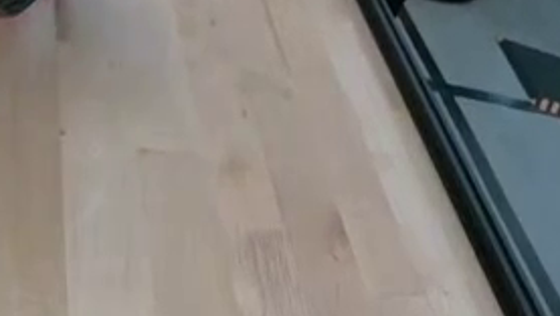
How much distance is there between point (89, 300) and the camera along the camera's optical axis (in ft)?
1.14

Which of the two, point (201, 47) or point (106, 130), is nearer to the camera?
point (106, 130)

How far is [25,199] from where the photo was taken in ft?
1.24

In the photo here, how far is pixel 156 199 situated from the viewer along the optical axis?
0.41 m

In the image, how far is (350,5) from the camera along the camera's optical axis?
697 mm

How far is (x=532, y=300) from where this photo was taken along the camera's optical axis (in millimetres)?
448

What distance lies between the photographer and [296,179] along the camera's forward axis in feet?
1.55

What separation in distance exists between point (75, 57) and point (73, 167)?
10.5 cm

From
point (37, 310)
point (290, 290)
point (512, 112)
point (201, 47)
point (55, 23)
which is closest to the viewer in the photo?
point (37, 310)

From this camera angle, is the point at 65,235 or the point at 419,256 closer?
the point at 65,235

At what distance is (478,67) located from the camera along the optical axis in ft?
8.64

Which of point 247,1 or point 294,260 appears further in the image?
point 247,1

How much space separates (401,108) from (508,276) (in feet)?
0.64

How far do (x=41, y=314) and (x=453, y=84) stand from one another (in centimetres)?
229.3

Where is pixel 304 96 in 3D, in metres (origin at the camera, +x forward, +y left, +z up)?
(0.552, -0.021, 0.050)

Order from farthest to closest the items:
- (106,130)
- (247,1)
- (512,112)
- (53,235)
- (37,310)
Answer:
(512,112) > (247,1) > (106,130) > (53,235) > (37,310)

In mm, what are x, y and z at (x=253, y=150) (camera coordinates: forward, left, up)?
(478, 18, 4)

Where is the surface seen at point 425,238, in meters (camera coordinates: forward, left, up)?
(0.481, -0.110, -0.060)

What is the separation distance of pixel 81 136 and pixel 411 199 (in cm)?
24.6

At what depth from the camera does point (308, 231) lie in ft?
1.45

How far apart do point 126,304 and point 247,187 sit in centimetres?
12.9

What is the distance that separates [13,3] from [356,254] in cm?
26.4

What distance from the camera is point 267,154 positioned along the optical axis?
0.48m
